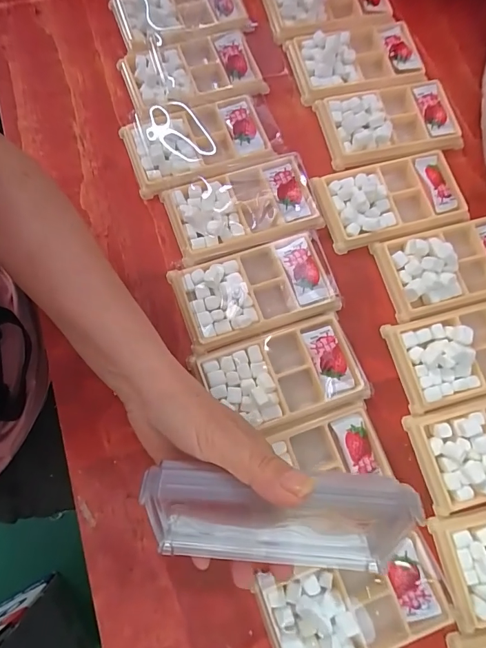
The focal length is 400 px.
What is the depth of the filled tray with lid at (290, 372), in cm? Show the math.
Edge pixels: (216, 398), (355, 354)
Actual size ≈ 12.3 cm
Apparent size = sqrt((355 - 216)^2 + (398 - 354)^2) = 146 px
Depth = focal length * actual size / apparent size = 400 * 12.3 / 146 = 33.7 cm
